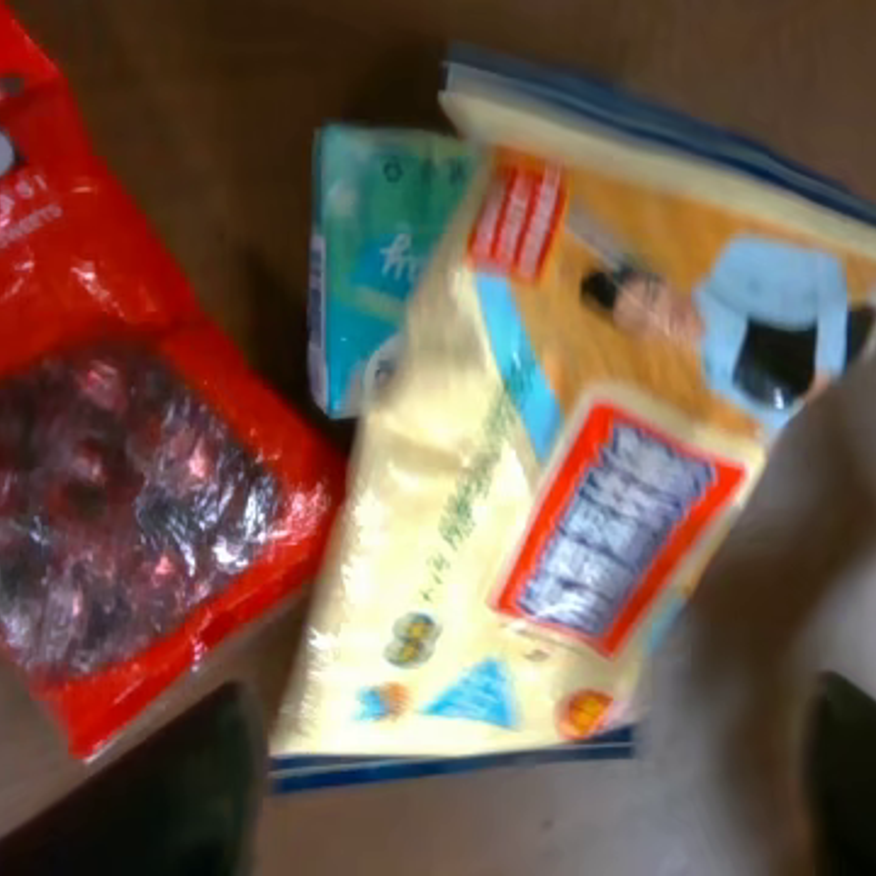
Query: Starting from the current fingertip position, how should the arm move in the gripper frame to reach the green packet at 392,173 (inches)? Round it.
Result: 1 inch left, 2 inches up and 6 inches forward in the gripper frame.
Query: The distance from the gripper fingertips to the crinkled red packet at 13,402 is what (inches)? Round it.
Result: roughly 6 inches
